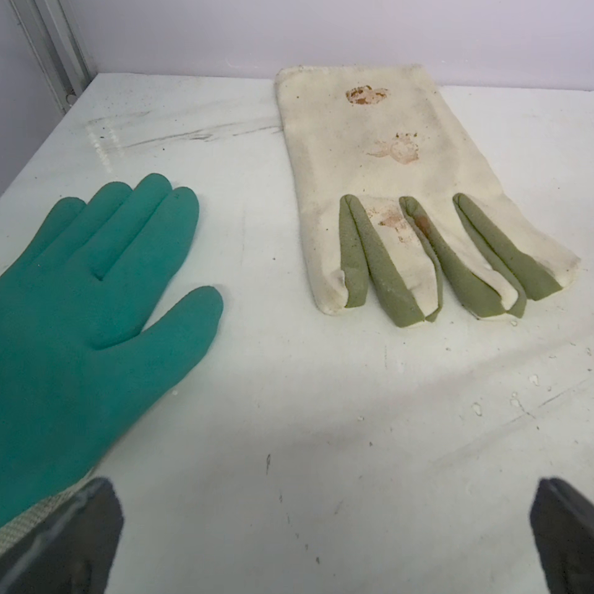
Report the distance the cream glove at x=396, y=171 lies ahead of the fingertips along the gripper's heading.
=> 21.6 centimetres
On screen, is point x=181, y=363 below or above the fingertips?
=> above
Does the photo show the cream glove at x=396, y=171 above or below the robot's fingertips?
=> above
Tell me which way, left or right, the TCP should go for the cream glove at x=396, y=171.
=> right
